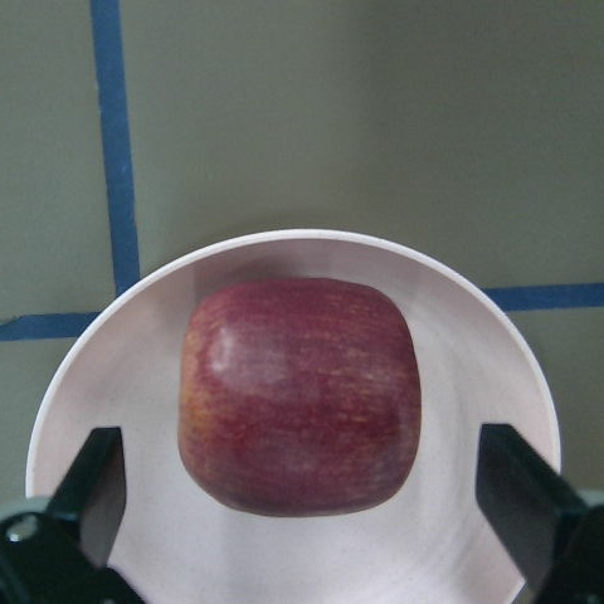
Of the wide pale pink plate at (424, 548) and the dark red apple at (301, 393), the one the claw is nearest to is the dark red apple.
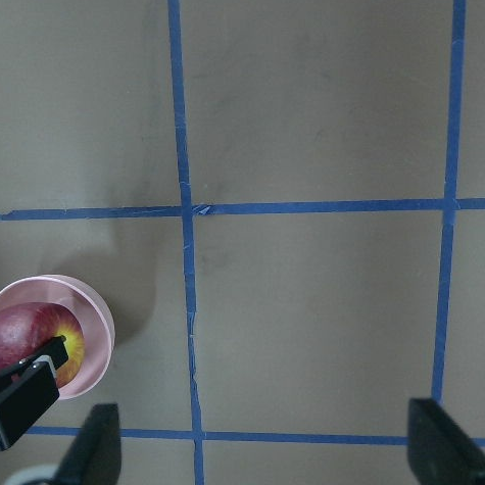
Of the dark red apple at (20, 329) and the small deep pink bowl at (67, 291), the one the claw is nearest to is the dark red apple.
